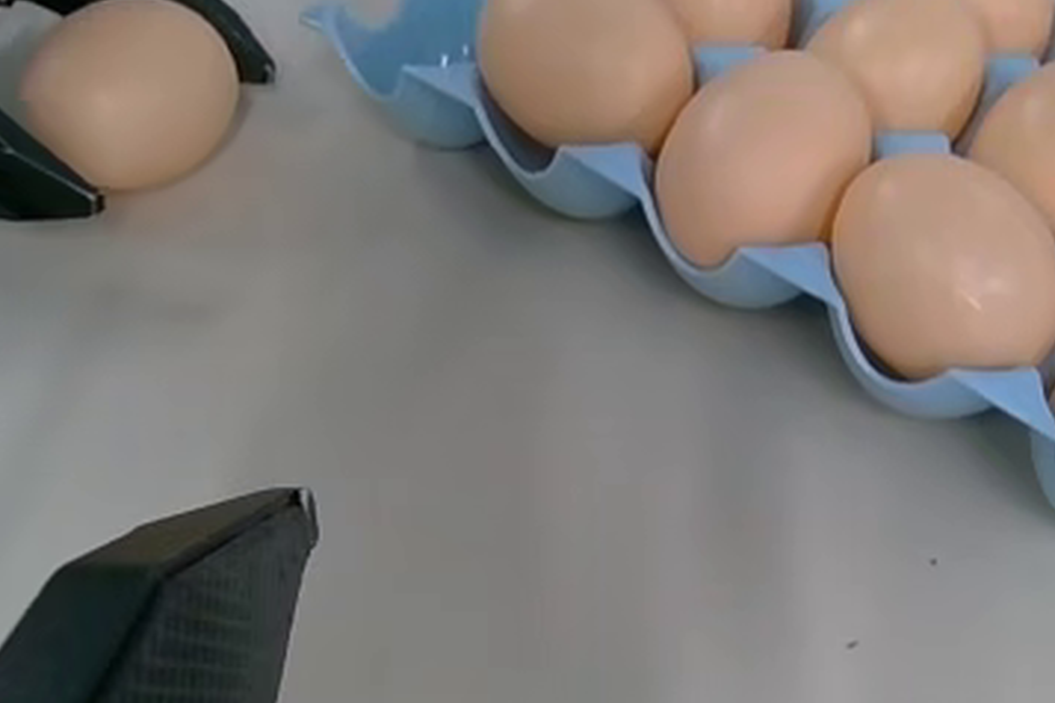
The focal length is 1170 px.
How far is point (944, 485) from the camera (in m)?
0.241
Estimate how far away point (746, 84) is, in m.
0.240
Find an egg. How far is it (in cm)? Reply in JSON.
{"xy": [950, 267], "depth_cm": 21.6}
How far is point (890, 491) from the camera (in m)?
0.238
